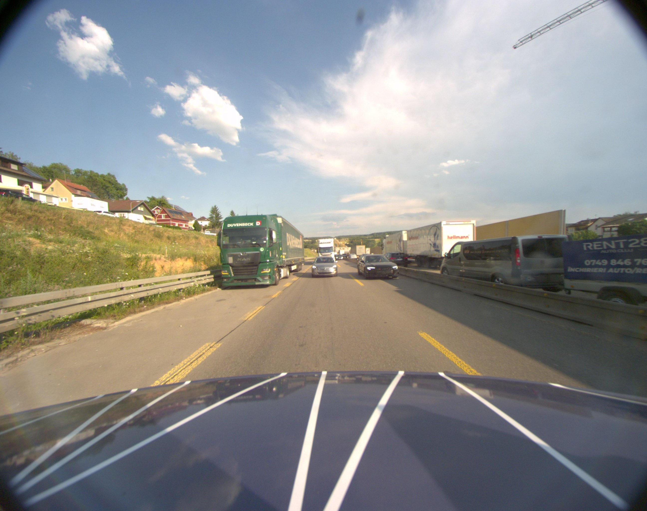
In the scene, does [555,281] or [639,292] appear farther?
[555,281]

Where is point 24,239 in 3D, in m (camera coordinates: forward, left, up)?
(14.09, 18.62, 1.12)

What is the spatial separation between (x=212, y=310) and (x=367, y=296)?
5.37 m

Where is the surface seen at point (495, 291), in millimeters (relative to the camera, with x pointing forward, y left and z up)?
(6390, -4814, -945)

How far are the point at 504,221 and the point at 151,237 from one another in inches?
1932

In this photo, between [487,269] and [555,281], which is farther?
[487,269]

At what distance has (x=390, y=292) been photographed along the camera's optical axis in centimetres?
938

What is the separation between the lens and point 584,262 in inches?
243

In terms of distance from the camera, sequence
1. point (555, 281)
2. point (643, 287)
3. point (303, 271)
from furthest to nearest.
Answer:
1. point (303, 271)
2. point (555, 281)
3. point (643, 287)

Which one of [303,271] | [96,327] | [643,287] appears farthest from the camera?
[303,271]

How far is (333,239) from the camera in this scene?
3785 cm

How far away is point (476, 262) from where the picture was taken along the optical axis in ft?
28.7

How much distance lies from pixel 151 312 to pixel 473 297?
10.3 m

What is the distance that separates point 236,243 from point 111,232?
102ft

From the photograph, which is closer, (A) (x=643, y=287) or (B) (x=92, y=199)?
(A) (x=643, y=287)

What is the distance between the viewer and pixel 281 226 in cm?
1342

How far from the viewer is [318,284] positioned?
42.3ft

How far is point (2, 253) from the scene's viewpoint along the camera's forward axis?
22.9ft

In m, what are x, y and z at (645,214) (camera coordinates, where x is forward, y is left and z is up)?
(72.28, -102.16, 13.76)

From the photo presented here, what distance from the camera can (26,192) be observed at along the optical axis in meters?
38.7

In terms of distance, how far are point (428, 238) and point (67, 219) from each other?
38175 mm

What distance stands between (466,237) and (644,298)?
1348cm

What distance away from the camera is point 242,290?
11.4 m
